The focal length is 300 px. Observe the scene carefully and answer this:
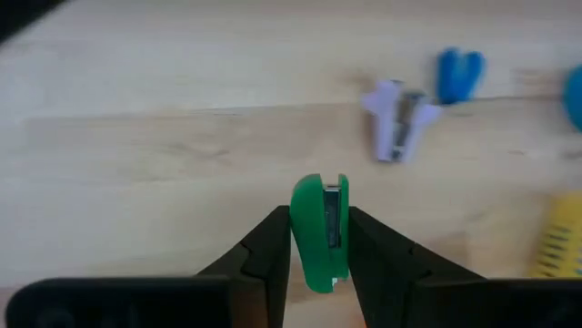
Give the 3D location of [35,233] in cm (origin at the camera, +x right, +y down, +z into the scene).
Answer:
(-14.8, 3.8, 16.7)

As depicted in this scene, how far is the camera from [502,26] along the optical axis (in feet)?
0.778

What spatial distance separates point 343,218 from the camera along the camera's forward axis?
0.098m

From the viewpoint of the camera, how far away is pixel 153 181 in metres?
0.181

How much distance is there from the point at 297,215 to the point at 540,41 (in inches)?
10.93

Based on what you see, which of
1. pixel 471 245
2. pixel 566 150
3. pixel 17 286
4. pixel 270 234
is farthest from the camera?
pixel 566 150

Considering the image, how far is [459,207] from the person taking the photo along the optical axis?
0.723 ft

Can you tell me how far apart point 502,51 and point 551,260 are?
0.164 meters

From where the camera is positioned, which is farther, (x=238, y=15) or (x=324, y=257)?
(x=238, y=15)

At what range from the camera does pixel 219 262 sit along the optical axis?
64mm

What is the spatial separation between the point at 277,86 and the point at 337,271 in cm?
13.6

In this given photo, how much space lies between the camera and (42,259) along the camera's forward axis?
16.7 centimetres

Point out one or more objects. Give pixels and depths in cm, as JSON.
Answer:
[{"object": "green stapler", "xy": [320, 231], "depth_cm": 9.7}, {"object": "lilac staple remover", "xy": [397, 119], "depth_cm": 20.3}]

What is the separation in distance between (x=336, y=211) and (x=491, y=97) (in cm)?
20.7

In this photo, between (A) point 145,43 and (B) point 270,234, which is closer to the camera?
(B) point 270,234

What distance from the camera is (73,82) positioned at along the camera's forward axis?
0.571ft

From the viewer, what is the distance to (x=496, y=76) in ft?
0.766

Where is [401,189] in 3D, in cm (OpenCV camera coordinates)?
(7.8, 1.7, 21.2)
